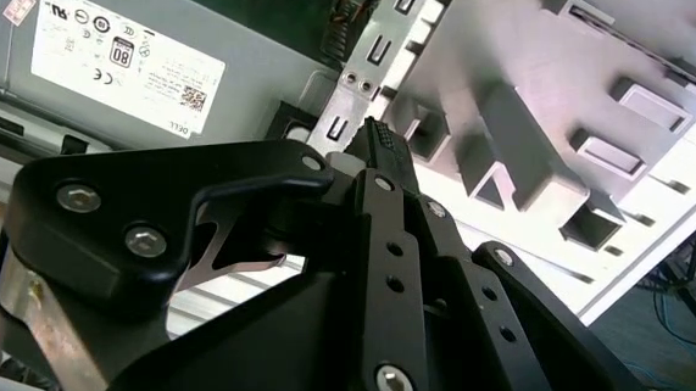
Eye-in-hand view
[request] How much does the white sticker at (92, 50) measure along its longest side?
[reply] 7.7 centimetres
